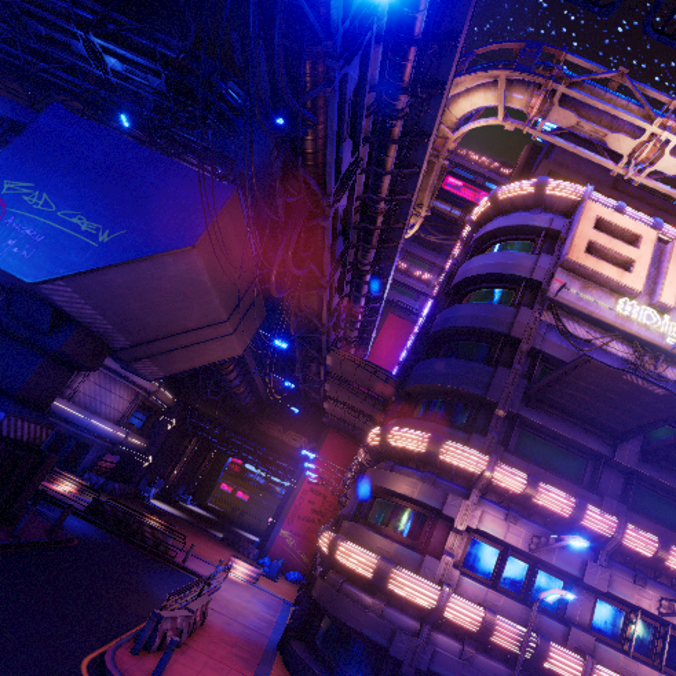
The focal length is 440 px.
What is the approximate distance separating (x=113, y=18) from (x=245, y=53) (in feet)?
44.1

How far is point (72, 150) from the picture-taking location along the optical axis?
53.9 ft

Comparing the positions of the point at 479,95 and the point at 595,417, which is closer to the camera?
the point at 595,417

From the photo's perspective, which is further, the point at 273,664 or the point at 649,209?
the point at 649,209

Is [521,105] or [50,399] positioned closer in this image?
[50,399]

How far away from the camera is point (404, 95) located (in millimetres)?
14958

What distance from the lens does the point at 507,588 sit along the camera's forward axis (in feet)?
48.3

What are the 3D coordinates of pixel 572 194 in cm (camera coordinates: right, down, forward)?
(1086, -651, 2016)

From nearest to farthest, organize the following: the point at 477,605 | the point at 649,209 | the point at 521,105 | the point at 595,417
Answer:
the point at 477,605 < the point at 595,417 < the point at 521,105 < the point at 649,209

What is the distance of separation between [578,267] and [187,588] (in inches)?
739

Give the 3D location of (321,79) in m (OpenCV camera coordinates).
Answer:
(-0.36, -6.54, 11.93)

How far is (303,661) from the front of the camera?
14333 mm

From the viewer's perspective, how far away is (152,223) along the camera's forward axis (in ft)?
50.6

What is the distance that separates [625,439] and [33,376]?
21.7 meters

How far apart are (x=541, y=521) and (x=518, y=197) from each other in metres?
15.1

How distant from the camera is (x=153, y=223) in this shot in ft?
50.6

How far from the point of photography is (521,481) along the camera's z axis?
14745mm

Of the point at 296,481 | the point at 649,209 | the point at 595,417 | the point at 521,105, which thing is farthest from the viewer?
the point at 296,481

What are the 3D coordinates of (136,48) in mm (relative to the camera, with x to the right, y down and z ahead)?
(-10512, -15166, 25673)

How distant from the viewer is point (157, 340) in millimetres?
20039

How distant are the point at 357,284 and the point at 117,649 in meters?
19.9

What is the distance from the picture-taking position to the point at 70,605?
1286cm

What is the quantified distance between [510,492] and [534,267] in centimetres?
996
